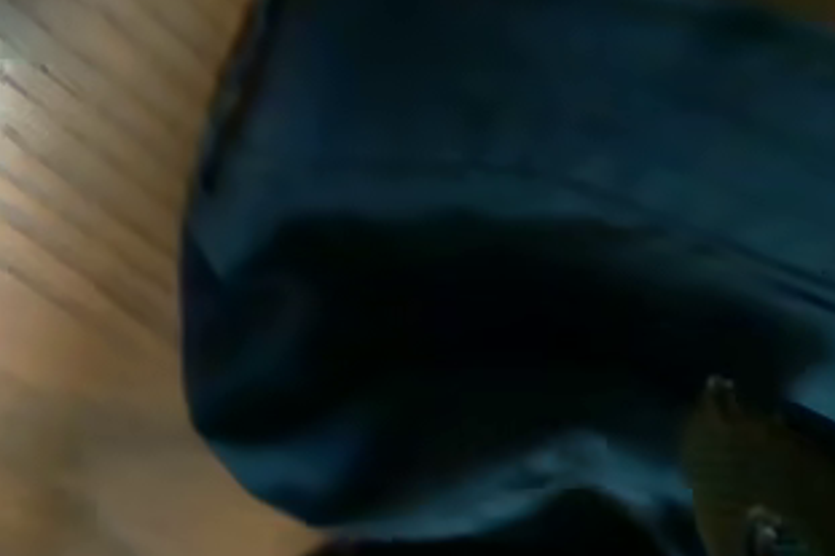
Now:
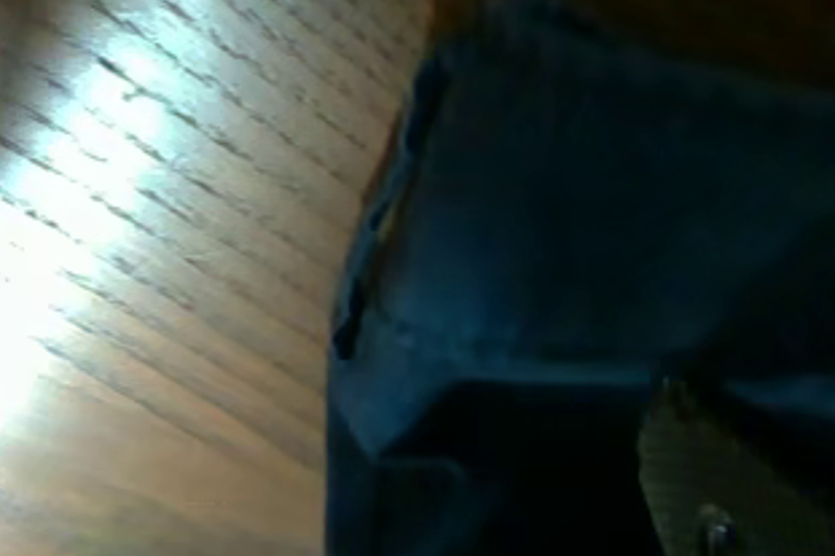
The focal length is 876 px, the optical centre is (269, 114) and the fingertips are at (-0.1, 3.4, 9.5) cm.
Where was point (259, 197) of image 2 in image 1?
[130, 71]
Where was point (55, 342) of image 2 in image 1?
out of view
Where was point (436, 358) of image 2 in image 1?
[285, 185]
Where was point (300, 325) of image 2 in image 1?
[154, 188]
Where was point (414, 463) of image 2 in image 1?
[257, 278]
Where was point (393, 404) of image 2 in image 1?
[245, 229]
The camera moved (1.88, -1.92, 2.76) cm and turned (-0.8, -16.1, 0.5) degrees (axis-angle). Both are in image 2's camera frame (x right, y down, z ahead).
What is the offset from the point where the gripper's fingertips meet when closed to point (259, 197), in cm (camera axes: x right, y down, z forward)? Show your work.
Match in image 1: (130, 71)
Lens distortion: small
Corrected for the turn = (130, 71) rotated by (0.8, 16.1, -0.5) degrees = (377, 59)
Shift in y = 59 − 197 = -138 px
Pixels from centre = 59 − 114 = -55 px
Depth = (focal length × move down − pixels from centre × move ahead) / shift = (876 × (-1.92) − (-55) × 2.76) / (-138) = (-1681.92 − (-151.8)) / (-138) = -1530.12 / (-138) = 11.1 cm
Right of the camera = (x − centre x) × depth / focal length = (259 − 269) × 11.1 / 876 = -0.1 cm
Down from the camera = (y − centre y) × depth / focal length = (197 − 114) × 11.1 / 876 = 1.1 cm
From the fingertips = (right, down, depth) − fingertips = (-0.1, 1.1, 11.1) − (-0.1, 3.4, 9.5) = (0.0, -2.3, 1.6) cm
Between the fingers? no
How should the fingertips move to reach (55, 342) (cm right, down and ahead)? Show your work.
Match in image 1: out of view, so can't triangulate
Estimated depth ≈ 12.9 cm
Right of the camera = (x − centre x) × depth / focal length = (55 − 269) × 12.9 / 876 = -3.2 cm
Down from the camera = (y − centre y) × depth / focal length = (342 − 114) × 12.9 / 876 = 3.4 cm
From the fingertips = (right, down, depth) − fingertips = (-3.2, 3.4, 12.9) − (-0.1, 3.4, 9.5) = (-3.1, 0.0, 3.4) cm
Between the fingers? no
